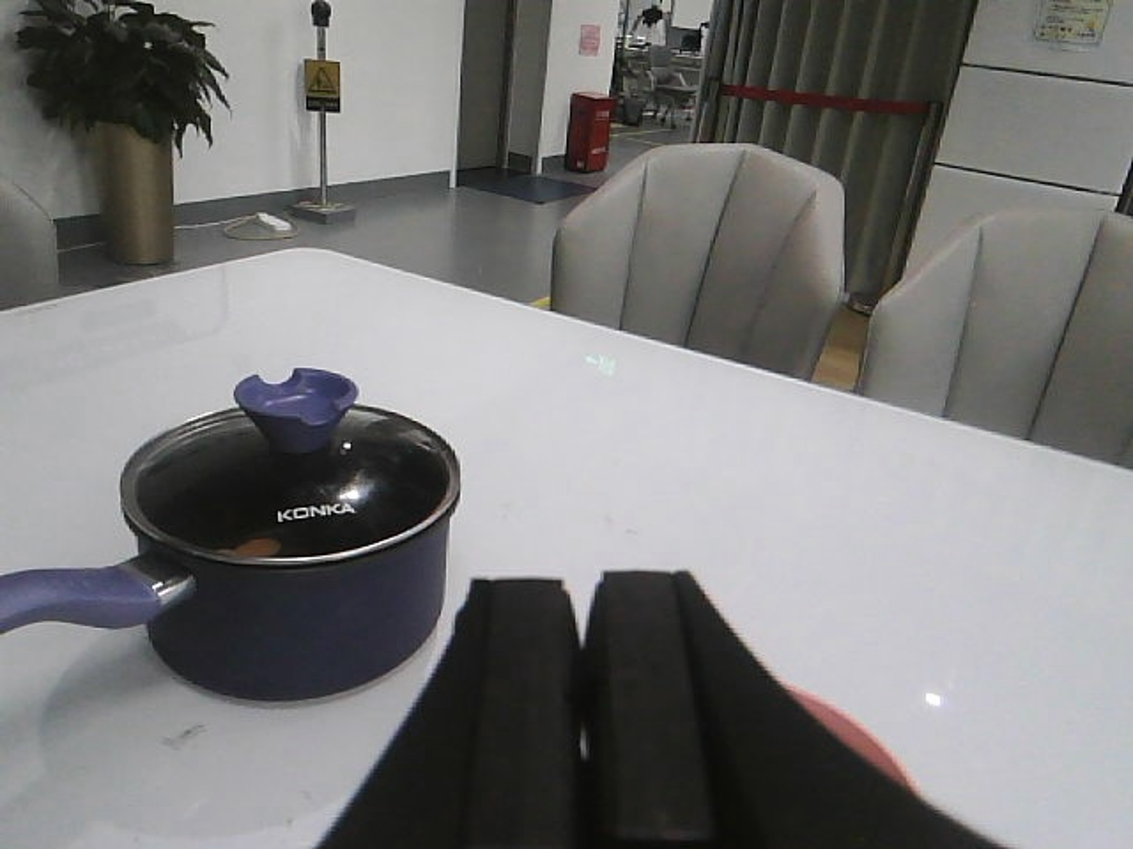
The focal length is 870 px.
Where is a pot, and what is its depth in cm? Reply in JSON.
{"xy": [289, 513], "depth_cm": 44.2}
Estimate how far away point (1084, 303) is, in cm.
120.2
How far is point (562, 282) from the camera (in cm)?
145.9
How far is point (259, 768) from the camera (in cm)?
40.1
